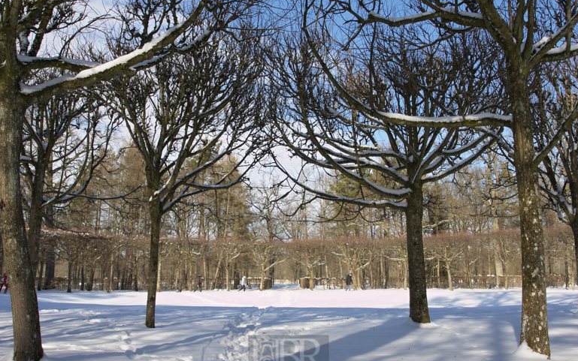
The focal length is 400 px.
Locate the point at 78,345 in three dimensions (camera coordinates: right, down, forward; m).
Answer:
(-2.89, 2.27, 5.56)

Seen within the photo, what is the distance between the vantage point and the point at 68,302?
1452cm

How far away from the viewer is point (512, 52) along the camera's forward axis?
5.09 meters

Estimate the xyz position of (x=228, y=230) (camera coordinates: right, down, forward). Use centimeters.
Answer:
(-471, 383, 3133)

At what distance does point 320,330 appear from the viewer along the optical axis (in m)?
7.38

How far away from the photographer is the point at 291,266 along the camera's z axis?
139 ft

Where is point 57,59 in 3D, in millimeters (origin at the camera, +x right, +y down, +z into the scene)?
(-2582, -1350, 4507)

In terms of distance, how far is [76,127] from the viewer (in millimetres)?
10176

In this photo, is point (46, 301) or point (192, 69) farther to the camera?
point (46, 301)

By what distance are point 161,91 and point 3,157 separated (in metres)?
3.97

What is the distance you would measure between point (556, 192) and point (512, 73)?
6058 mm

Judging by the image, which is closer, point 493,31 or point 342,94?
point 493,31

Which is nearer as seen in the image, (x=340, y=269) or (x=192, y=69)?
(x=192, y=69)

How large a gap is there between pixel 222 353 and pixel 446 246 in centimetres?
1907

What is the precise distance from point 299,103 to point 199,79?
2119 mm

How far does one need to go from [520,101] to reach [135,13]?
20.5ft

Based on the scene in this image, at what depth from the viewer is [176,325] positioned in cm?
818

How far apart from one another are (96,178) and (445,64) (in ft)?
86.9

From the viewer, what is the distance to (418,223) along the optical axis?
308 inches

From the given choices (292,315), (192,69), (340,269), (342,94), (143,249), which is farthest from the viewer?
(340,269)

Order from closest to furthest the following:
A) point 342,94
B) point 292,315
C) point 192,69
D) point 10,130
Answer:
point 10,130
point 342,94
point 192,69
point 292,315

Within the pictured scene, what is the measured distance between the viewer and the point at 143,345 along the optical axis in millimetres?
5880

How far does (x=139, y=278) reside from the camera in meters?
31.9
